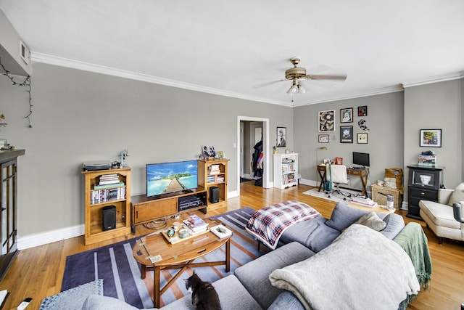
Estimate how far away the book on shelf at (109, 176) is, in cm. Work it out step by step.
Edges: (99, 177), (119, 177)
Actual size ≈ 29.4 cm
Apparent size = 119 − 99 = 20 px
Focal length ≈ 200 px
Depth = focal length × actual size ÷ apparent size = 200 × 29.4 ÷ 20 = 294.0 cm
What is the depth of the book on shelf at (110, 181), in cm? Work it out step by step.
Edges: (98, 181), (120, 181)
Actual size ≈ 32.7 cm
Apparent size = 120 − 98 = 22 px
Depth = focal length × actual size ÷ apparent size = 200 × 32.7 ÷ 22 = 297.3 cm
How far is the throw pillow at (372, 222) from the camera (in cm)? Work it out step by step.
Edges: (359, 218), (385, 227)
Actual size ≈ 27.1 cm
Apparent size = √((385 − 359)² + (227 − 218)²) = 28 px
Depth = focal length × actual size ÷ apparent size = 200 × 27.1 ÷ 28 = 193.6 cm
